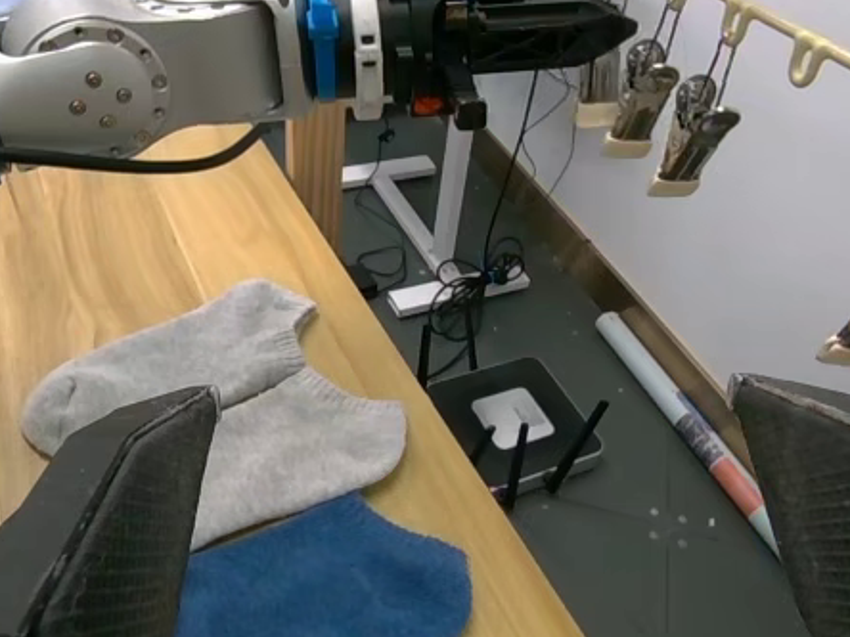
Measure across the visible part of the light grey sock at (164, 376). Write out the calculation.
Actual size ≈ 18.6 cm
Opposite edges: (28, 439), (315, 307)
Apparent size = √((315 - 28)² + (439 - 307)²) = 316 px
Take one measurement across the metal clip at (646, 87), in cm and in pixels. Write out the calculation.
Actual size ≈ 5.7 cm
Opposite edges: (625, 157), (660, 44)
Apparent size = √((660 - 625)² + (157 - 44)²) = 118 px
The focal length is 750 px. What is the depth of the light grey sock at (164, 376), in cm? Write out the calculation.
Depth = focal length × actual size / apparent size = 750 × 18.6 / 316 = 44.1 cm
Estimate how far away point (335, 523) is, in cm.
38.2
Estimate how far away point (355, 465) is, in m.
0.413
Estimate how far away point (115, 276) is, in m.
0.521
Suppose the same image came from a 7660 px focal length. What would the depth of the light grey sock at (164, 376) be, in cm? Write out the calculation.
Depth = focal length × actual size / apparent size = 7660 × 18.6 / 316 = 450.9 cm
